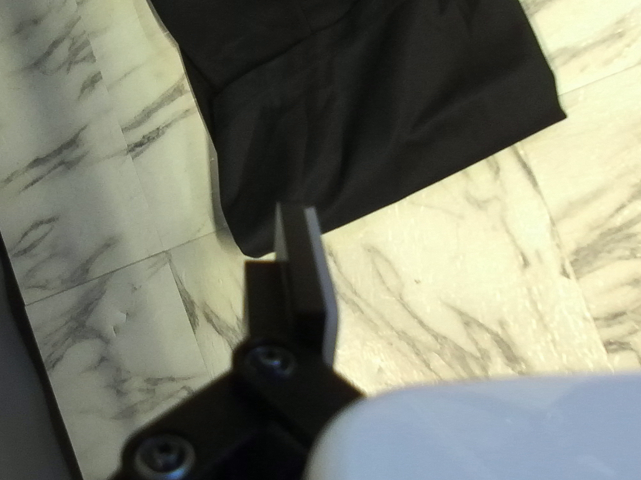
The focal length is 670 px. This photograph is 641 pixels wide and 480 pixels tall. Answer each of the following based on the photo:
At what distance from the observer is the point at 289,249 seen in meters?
0.124

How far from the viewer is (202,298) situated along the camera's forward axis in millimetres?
590

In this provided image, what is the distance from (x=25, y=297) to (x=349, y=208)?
0.324 meters

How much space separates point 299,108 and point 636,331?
0.304 metres

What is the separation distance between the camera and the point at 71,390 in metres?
0.612

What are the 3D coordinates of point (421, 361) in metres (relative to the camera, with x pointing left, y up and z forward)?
(-0.079, -0.099, 0.562)

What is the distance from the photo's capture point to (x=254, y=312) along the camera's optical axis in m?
0.120

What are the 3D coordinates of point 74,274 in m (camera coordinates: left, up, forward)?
(0.231, -0.033, 0.608)

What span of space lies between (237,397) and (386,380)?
48.1 centimetres

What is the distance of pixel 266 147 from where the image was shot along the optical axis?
21.62 inches

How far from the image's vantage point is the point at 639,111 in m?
0.533

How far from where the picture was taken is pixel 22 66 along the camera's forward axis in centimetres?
61.0

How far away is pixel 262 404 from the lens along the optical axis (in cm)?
9.6

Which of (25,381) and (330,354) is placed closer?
(330,354)

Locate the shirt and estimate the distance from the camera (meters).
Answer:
[380,58], 0.542 meters

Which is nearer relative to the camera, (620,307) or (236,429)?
(236,429)

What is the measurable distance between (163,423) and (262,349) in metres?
0.019
